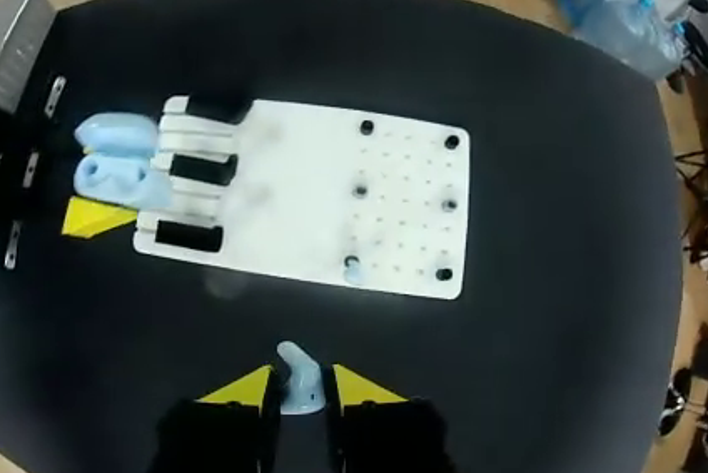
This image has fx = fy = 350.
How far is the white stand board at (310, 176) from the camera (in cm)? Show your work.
True size ≈ 15.4 cm
Endpoints: (295, 278), (321, 107)
Apparent size = sqrt((321 - 295)^2 + (278 - 107)^2) = 173 px
Distance from the camera = focal length * true size / apparent size = 350 * 15.4 / 173 = 31.2 cm
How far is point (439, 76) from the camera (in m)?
0.31
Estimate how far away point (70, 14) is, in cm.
34.4
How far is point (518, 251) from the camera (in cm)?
29.4
